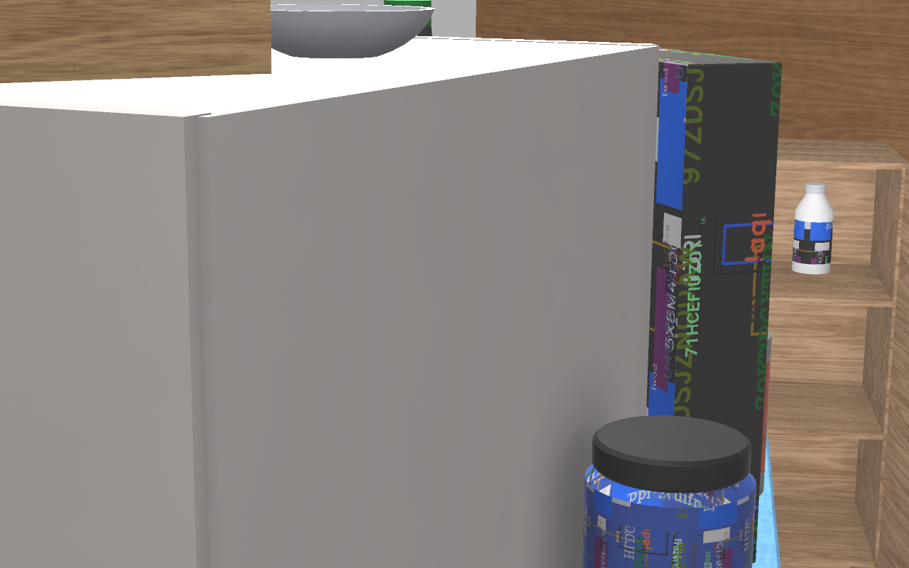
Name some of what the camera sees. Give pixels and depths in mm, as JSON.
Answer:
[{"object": "bowl", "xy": [344, 29], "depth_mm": 647}]

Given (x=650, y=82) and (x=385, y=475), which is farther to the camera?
(x=650, y=82)

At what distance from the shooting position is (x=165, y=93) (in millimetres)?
498

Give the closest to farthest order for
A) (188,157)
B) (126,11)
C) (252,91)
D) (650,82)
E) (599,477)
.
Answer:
(188,157) < (252,91) < (126,11) < (599,477) < (650,82)

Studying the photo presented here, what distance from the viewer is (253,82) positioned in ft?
1.788

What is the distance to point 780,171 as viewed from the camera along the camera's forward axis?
237.1 cm

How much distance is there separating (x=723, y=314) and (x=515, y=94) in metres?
0.262

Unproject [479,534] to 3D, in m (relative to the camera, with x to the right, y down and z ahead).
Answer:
(0.010, 0.104, 0.633)

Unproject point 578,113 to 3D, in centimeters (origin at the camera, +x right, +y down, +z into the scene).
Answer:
(5.6, -7.7, 69.0)

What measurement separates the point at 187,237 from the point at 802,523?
2061 millimetres

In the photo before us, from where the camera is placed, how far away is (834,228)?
2377 mm

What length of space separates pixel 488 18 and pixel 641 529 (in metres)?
5.783

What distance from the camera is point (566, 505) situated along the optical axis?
727mm

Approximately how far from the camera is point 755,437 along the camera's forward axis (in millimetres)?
859

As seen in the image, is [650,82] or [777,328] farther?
[777,328]

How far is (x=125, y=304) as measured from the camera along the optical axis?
1.454ft

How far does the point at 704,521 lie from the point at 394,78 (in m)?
0.253

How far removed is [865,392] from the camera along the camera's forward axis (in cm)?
238.1
